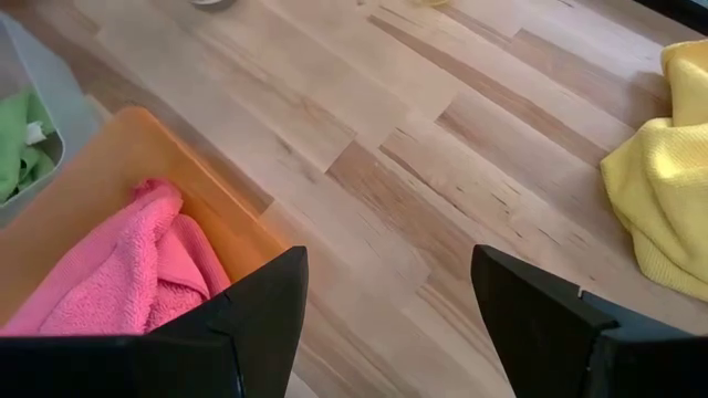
With the green towel at x=25, y=161 as the reference, the pink towel at x=141, y=271 lies to the right in the picture.
The side of the image the green towel at x=25, y=161 must move toward to reach the yellow towel at x=655, y=169 is the right.
Toward the pink towel at x=141, y=271, the green towel at x=25, y=161 must move in the image in this vertical direction: down.
Vertical direction in the photo, the yellow towel at x=655, y=169 to the pink towel at x=141, y=271: down.
